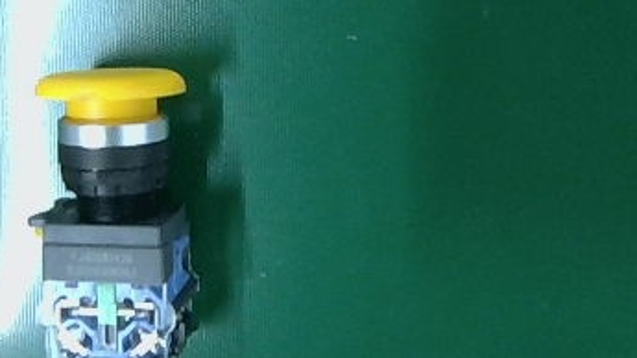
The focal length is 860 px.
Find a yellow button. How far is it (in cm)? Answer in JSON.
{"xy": [104, 93], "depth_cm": 22.4}
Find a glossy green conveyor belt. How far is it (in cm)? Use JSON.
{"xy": [517, 194], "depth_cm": 23.5}
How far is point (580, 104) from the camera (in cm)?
23.1
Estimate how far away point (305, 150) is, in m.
0.242
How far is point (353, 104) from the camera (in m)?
0.239
